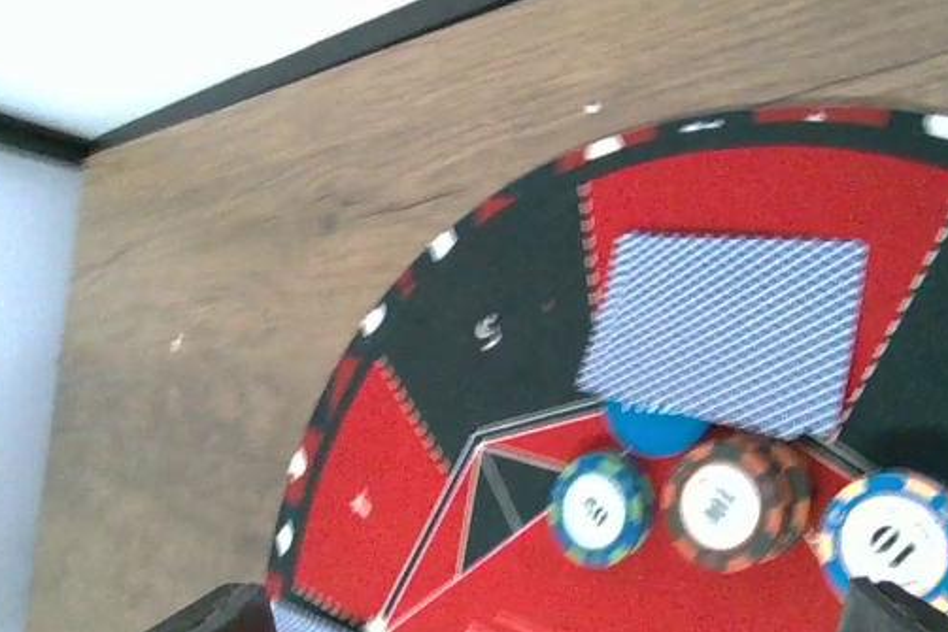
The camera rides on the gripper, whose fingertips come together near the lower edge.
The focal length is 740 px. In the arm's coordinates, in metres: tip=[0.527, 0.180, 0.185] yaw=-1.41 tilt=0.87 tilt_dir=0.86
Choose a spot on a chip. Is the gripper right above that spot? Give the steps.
Chip: at (897, 529)
Where the gripper would land: (864, 559)
Gap right in the image ≈ 0.009 m
Gap up in the image ≈ 0.009 m
Image right, in the arm's axes = (cos(yaw), sin(yaw)) = (cos(-1.41), sin(-1.41)) = (0.160, -0.987)
Image up, in the arm's axes = (-sin(yaw), cos(yaw)) = (0.987, 0.160)
Move = gap right · image right + gap up · image up = 0.009 · (0.160, -0.987) + 0.009 · (0.987, 0.160) = (0.010, -0.007) m
New position = tip + move = (0.527, 0.180) + (0.010, -0.007) = (0.537, 0.173) m
Length of the move = √(0.010² + (-0.007)²) = 0.012 m
Lined up (within 0.02 m)? 0.012 < 0.02, so yes
